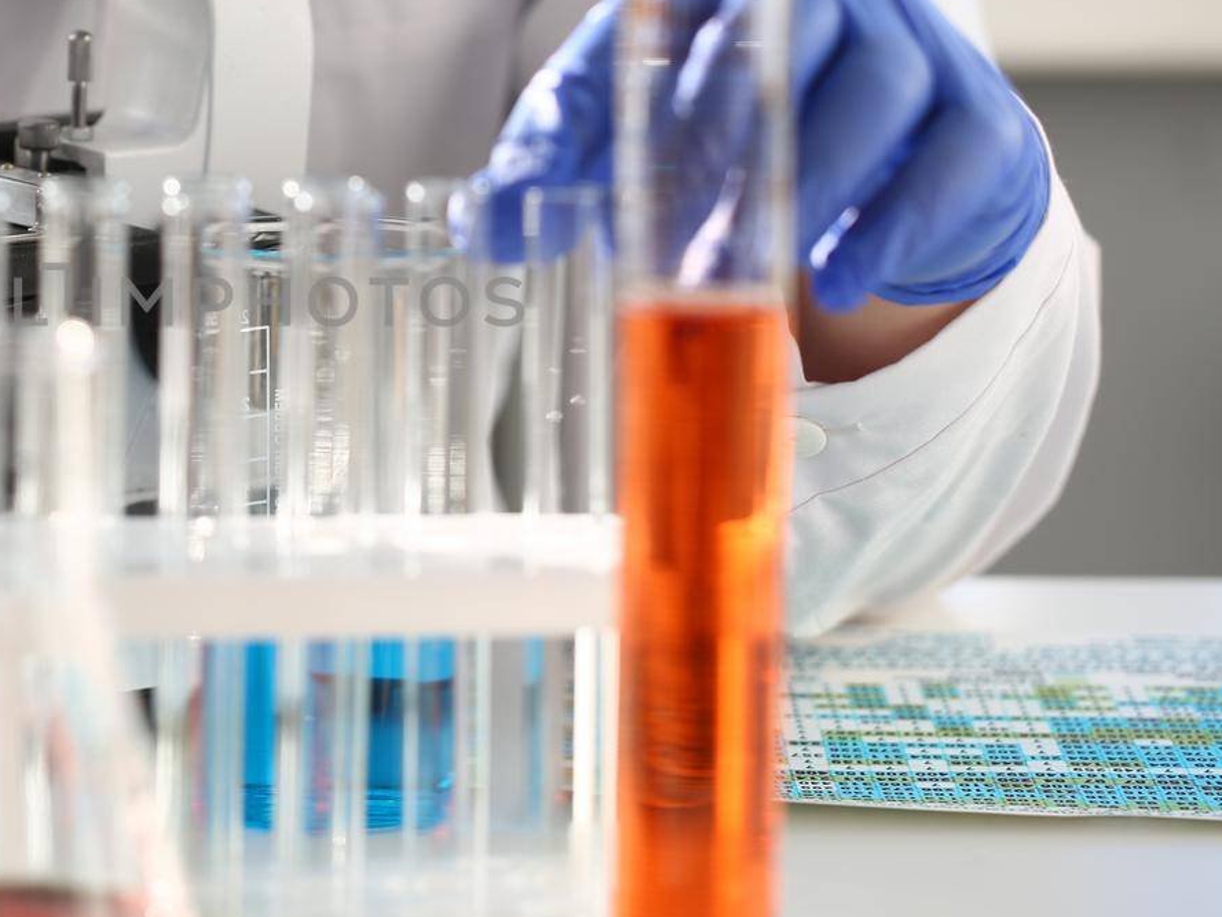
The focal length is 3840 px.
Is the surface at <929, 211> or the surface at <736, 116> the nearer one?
The surface at <736, 116>, by the look of it.

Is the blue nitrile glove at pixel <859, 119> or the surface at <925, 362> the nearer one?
The blue nitrile glove at pixel <859, 119>, by the look of it.

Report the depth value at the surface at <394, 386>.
The camera is 83.8 centimetres from the surface at <394, 386>.

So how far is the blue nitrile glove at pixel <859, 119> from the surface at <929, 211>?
Straight line: 5.0 centimetres.

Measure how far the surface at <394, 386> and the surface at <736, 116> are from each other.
About 15.0 centimetres apart.

